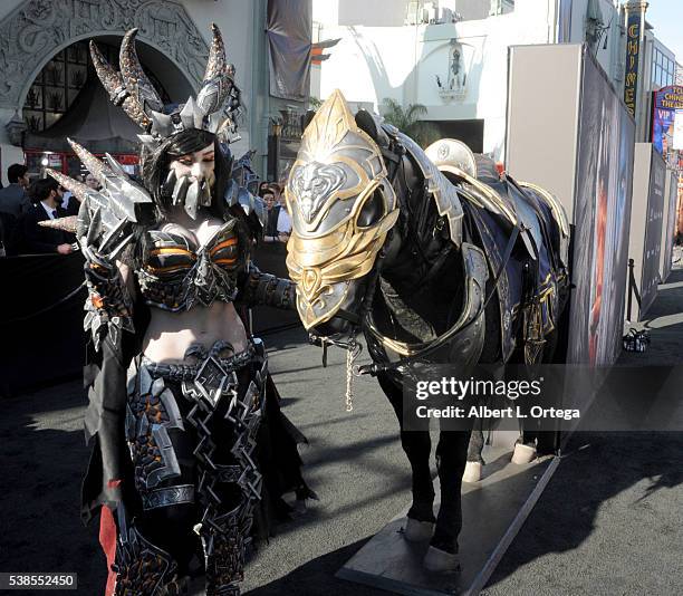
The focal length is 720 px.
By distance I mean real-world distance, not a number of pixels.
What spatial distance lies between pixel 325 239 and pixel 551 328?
232 centimetres

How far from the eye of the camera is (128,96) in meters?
2.73

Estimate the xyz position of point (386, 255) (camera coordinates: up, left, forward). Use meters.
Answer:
(0.15, -0.16, 2.51)

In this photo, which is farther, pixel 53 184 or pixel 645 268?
pixel 645 268

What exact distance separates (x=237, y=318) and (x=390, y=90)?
34506 millimetres

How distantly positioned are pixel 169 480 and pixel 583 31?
36.5 metres

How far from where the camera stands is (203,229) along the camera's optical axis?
2.71 metres

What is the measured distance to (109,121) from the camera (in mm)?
12445

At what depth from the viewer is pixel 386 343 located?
9.93ft

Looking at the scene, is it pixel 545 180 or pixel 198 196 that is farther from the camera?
pixel 545 180

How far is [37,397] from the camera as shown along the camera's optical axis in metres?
6.20

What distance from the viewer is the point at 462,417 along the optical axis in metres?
3.22

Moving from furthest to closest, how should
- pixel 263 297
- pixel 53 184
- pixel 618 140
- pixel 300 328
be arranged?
pixel 300 328, pixel 53 184, pixel 618 140, pixel 263 297

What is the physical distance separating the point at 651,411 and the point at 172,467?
477 centimetres

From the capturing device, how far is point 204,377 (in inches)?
105

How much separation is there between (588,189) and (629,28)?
3918 cm

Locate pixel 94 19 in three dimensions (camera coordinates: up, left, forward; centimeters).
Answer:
(500, 444, 1299)

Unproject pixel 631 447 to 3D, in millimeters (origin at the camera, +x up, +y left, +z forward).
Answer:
(-1073, -2087, 5215)

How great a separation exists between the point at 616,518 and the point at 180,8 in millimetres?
13783

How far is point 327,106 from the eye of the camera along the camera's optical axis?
2.46 metres

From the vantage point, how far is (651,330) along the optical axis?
1012 cm

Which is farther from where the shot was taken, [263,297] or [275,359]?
[275,359]

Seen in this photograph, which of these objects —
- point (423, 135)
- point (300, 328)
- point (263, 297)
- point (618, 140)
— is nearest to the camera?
point (263, 297)
